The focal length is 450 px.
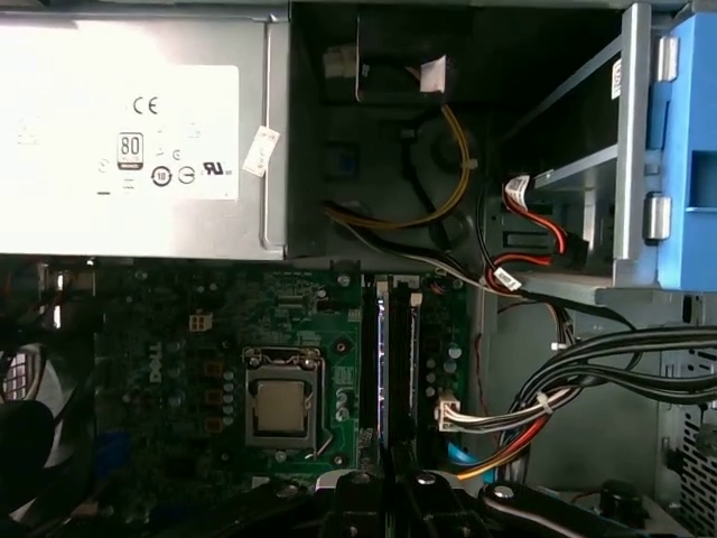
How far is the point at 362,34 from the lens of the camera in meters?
0.14

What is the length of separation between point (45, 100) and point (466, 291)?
0.24m

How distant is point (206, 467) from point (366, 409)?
0.11 meters

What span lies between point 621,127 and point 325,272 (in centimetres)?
18.7

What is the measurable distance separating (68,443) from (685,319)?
1.199 feet

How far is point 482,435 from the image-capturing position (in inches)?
11.29

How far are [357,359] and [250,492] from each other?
189mm

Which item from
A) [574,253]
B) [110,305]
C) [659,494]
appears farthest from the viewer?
[659,494]

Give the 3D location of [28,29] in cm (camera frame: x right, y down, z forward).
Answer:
(-10.5, -7.8, 14.0)

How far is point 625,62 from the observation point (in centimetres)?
13.5

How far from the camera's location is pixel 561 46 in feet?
0.54

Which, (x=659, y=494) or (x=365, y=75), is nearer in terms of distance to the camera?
(x=365, y=75)

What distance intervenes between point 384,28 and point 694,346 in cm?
18.1

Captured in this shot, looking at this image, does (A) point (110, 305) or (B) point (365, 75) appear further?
(A) point (110, 305)

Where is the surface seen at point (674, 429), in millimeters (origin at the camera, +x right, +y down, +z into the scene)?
(216, 105, 298)

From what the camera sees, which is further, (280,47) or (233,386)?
(233,386)

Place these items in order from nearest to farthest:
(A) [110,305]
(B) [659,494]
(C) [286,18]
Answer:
(C) [286,18], (A) [110,305], (B) [659,494]

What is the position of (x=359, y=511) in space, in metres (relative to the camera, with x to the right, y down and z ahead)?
(0.000, 0.048, 0.089)

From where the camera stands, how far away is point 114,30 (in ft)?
0.46

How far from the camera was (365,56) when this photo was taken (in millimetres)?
143

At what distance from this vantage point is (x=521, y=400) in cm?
24.3

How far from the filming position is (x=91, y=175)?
0.14 metres

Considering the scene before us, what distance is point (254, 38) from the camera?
0.459ft
